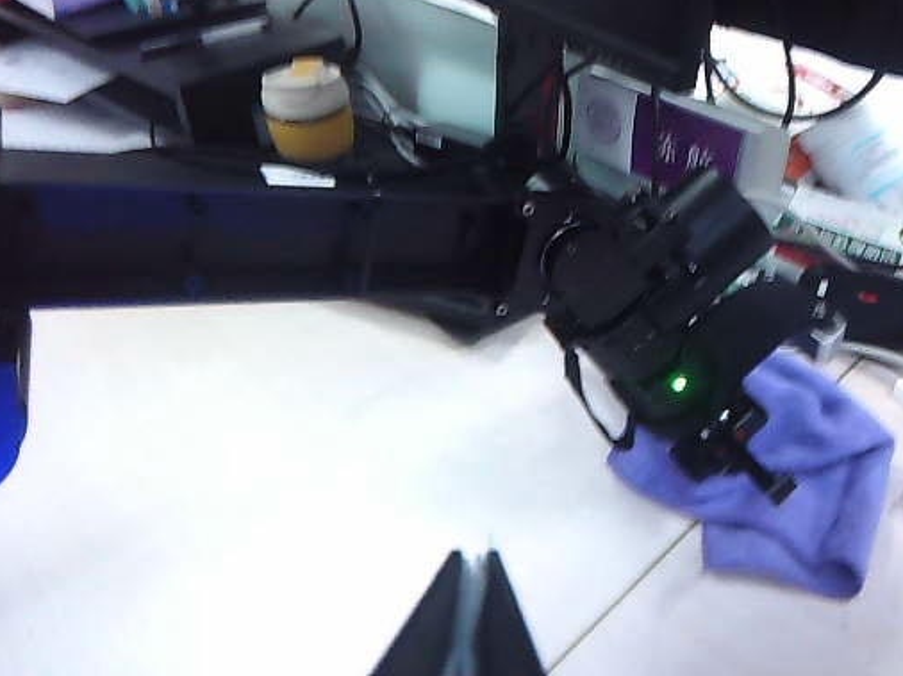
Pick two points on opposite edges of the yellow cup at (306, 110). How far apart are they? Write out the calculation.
True span: about 8.0 cm
Edges: (268, 121), (348, 100)
Span in the image = sqrt((348 - 268)^2 + (121 - 100)^2) = 83 px
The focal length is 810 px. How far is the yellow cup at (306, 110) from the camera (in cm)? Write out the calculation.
Depth = focal length * true span / span in the image = 810 * 8.0 / 83 = 78.1 cm
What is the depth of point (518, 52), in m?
0.68
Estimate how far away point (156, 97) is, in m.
0.89
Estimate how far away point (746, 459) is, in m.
0.44
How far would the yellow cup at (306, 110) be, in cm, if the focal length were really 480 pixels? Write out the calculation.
Depth = focal length * true span / span in the image = 480 * 8.0 / 83 = 46.3 cm
